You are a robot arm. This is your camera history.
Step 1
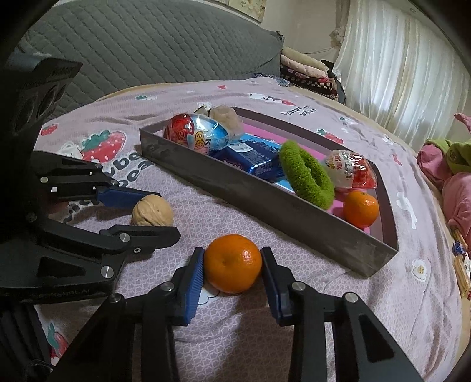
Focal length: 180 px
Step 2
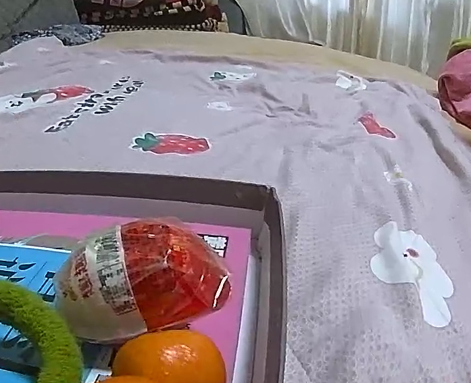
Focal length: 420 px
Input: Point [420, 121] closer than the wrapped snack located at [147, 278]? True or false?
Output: False
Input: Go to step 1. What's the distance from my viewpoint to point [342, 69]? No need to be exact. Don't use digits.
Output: One hundred fifty-nine centimetres
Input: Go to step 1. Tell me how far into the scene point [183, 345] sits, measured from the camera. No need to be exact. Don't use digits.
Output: Eight centimetres
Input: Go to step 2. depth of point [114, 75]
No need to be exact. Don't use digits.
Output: Sixty-nine centimetres
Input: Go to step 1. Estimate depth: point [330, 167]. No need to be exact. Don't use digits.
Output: Eighteen centimetres
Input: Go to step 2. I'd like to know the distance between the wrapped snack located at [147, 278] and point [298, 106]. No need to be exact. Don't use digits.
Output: Forty-eight centimetres
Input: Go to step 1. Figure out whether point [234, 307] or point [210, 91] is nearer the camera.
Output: Point [234, 307]
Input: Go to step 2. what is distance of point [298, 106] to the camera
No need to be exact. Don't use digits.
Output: Fifty-eight centimetres
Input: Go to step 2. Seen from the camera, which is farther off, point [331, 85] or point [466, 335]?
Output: Point [331, 85]
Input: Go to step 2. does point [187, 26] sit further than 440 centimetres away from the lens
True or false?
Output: False
